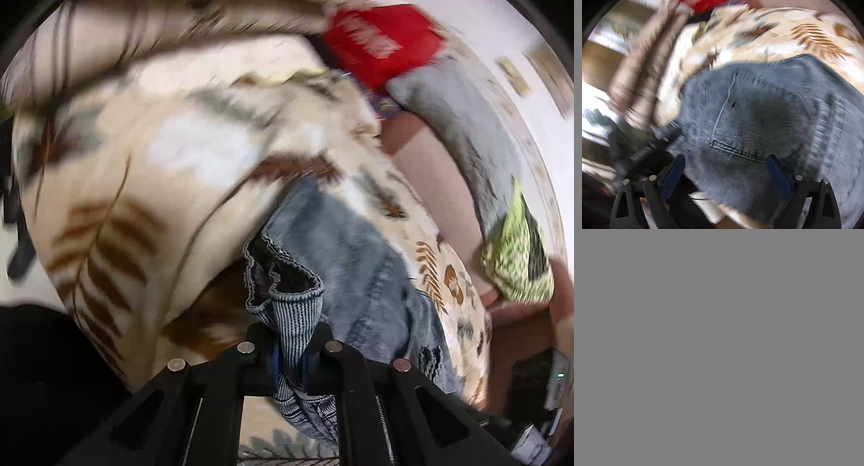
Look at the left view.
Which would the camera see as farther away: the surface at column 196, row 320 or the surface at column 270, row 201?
The surface at column 270, row 201
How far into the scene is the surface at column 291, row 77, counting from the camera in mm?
354 millimeters
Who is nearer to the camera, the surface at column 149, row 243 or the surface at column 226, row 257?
The surface at column 149, row 243
